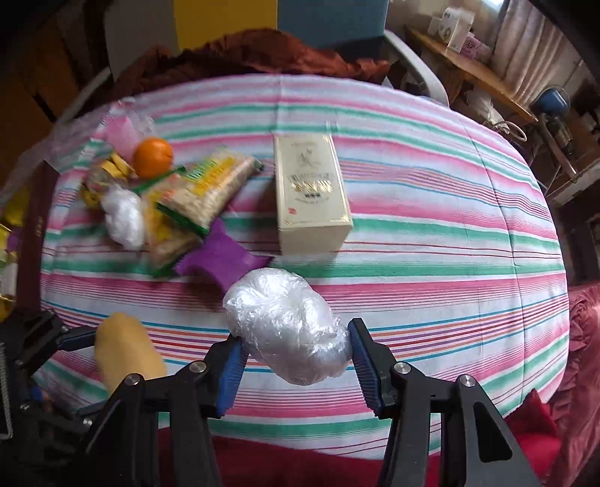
How far is the spot at (243, 232) from where the picture was taken in millimeters? Reply in plain English.
Answer: That's 212 millimeters.
Depth check: is the spot at (281, 191) in front of the spot at (312, 100) from the camera's point of view? Yes or no?
Answer: yes
Work out how far the spot at (405, 387) is from the camera's viewpoint. I need it in millimeters. Reply in plain English.
Answer: Roughly 63 millimeters from the viewpoint.
Distance of the spot at (249, 154) from the lens in millimeters? Reply in plain English.
Answer: It's roughly 241 millimeters from the lens.
distance from camera to the spot at (126, 369) in millimeters? Reply in plain English.
Answer: Looks like 121 millimeters.
So is the spot at (170, 265) further from the camera than 400 millimeters, would you say? Yes or no?
Answer: no
What is the direct line distance between the spot at (312, 100) and the spot at (170, 265) in millimeters? Reply in plain English.
Answer: Somewhere around 291 millimeters.
